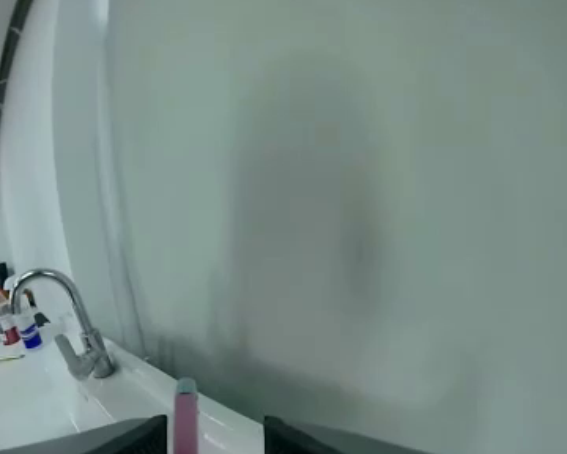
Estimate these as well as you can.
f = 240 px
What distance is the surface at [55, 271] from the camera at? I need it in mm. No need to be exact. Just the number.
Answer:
317
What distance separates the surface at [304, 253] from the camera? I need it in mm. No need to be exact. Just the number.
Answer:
407
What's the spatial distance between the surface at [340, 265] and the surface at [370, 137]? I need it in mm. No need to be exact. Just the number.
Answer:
190
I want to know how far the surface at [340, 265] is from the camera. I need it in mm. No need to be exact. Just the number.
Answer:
383
